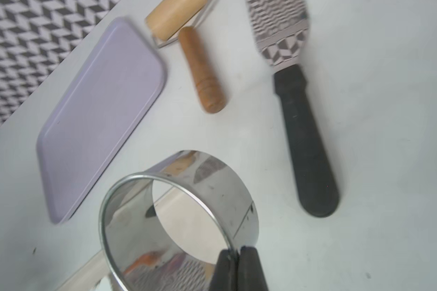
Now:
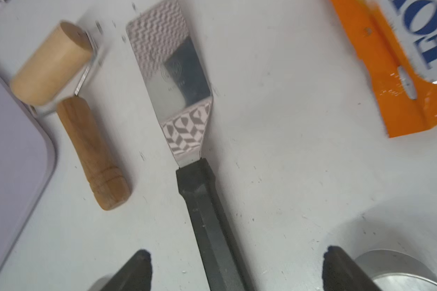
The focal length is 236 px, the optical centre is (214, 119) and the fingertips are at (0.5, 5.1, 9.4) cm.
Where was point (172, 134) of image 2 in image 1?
[271, 51]
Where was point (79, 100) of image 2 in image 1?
[194, 31]
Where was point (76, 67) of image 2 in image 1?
[198, 6]
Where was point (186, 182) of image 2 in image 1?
[283, 80]
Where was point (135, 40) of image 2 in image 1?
out of view
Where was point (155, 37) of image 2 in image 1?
out of view
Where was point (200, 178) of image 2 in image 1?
[296, 77]
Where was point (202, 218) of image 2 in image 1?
[294, 109]
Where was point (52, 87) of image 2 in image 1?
[175, 22]
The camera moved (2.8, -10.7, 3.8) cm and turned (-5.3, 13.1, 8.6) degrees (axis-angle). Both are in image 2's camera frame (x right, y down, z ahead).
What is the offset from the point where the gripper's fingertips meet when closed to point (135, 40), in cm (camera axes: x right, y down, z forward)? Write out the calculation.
Match in image 1: out of view, so can't triangulate
Estimated depth ~ 23.2 cm
Right of the camera ~ -7.8 cm
Down from the camera ~ -7.3 cm
Offset = (right, down, depth) - fingertips = (-7.8, -7.3, 23.2) - (0.5, 5.1, 9.4) = (-8.3, -12.4, 13.8) cm
If I closed now, would that point be between the fingertips? no
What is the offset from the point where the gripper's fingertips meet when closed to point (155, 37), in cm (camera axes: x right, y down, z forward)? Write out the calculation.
Match in image 1: out of view, so can't triangulate
Estimated depth ~ 22.7 cm
Right of the camera ~ -5.7 cm
Down from the camera ~ -7.4 cm
Offset = (right, down, depth) - fingertips = (-5.7, -7.4, 22.7) - (0.5, 5.1, 9.4) = (-6.2, -12.5, 13.3) cm
If I closed now, would that point be between the fingertips? no
